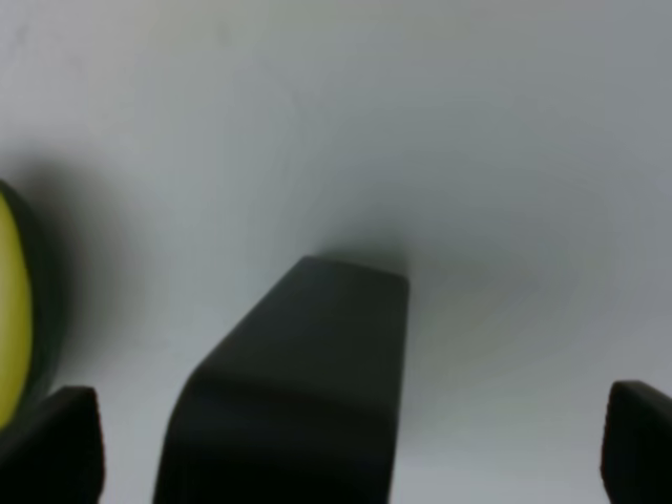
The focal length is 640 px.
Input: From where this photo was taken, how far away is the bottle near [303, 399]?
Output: approximately 0.100 meters
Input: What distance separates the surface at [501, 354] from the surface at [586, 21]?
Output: approximately 0.098 meters
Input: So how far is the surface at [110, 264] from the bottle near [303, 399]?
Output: approximately 0.129 meters
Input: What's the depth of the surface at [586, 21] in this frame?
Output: approximately 0.177 meters
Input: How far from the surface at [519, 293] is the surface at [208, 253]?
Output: approximately 0.097 meters
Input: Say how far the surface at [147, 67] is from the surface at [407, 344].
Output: approximately 0.116 meters
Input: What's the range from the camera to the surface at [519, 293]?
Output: approximately 0.194 meters
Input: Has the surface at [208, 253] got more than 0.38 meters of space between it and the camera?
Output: no
